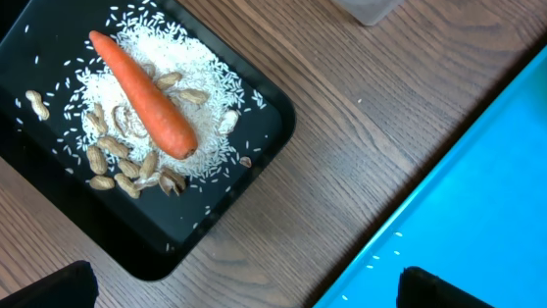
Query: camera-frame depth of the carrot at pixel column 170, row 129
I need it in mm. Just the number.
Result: 237
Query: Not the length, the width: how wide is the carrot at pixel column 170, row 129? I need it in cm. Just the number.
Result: 2.4
